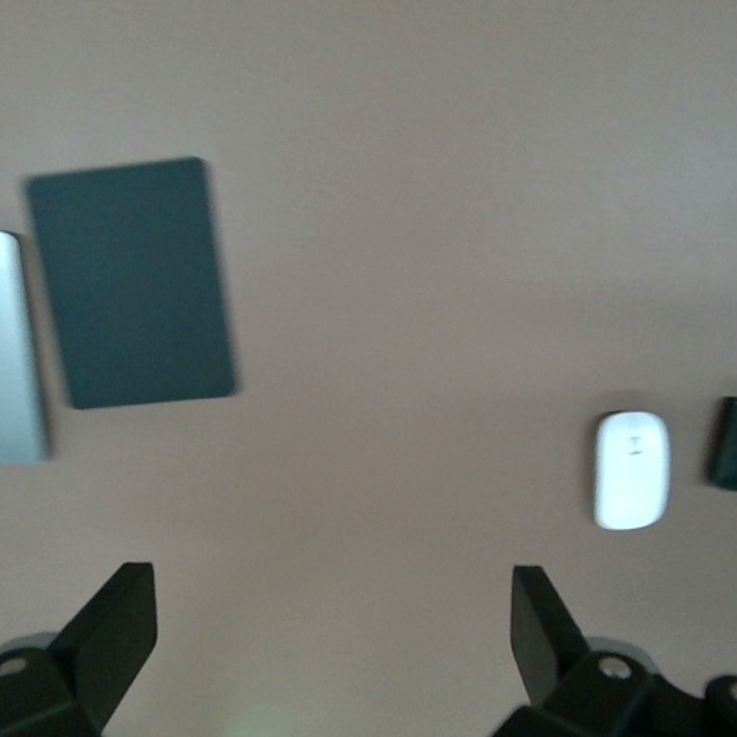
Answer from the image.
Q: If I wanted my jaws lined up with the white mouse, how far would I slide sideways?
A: 23.7 cm right
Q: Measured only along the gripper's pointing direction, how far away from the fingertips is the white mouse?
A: 36.1 cm
